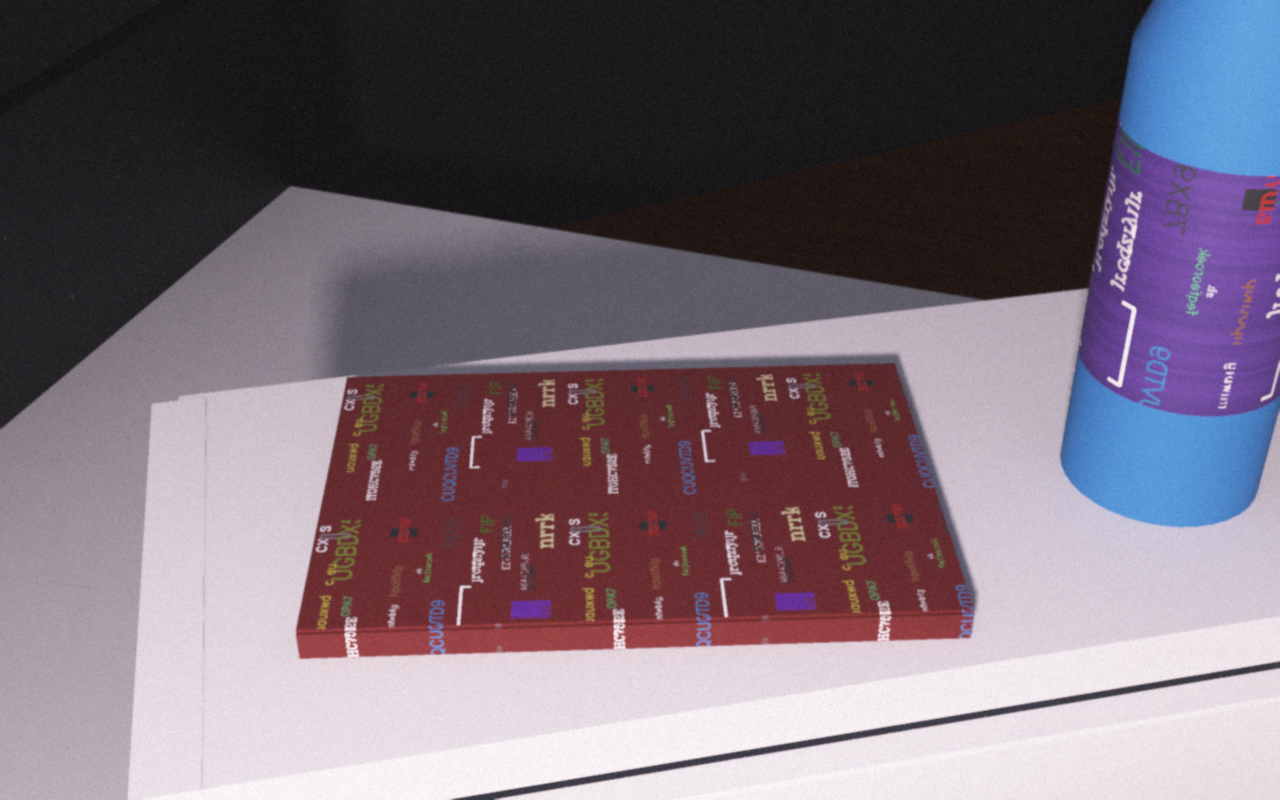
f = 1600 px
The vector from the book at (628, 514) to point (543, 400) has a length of 6.6 centimeters.
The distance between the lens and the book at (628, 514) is 46.8 centimeters.
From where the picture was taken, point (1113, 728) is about 43.7 centimeters away.
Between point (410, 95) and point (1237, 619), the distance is 210.5 centimeters.
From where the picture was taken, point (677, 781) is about 42.0 centimeters away.
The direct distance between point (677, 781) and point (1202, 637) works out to 15.1 centimeters.
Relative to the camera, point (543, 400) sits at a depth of 51.8 centimeters.
